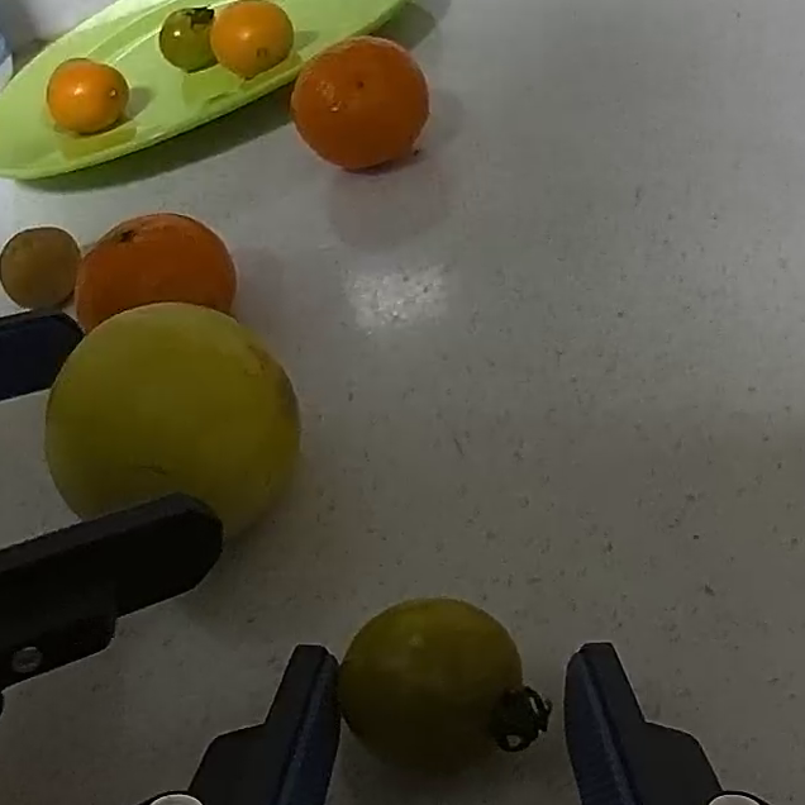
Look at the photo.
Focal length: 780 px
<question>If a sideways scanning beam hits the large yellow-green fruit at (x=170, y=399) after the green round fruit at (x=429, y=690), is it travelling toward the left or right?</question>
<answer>left</answer>
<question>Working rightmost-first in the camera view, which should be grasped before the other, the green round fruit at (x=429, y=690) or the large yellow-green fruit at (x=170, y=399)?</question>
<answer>the green round fruit</answer>
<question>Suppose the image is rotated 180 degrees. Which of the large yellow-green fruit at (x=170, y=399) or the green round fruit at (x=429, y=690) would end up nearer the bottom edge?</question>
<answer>the large yellow-green fruit</answer>
